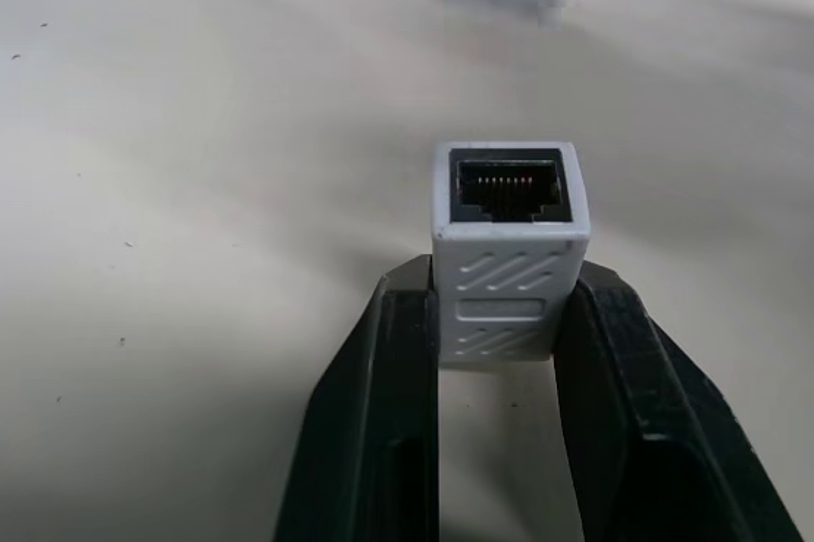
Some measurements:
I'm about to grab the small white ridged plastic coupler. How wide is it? 2.0 cm
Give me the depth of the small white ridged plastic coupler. 7.7 cm
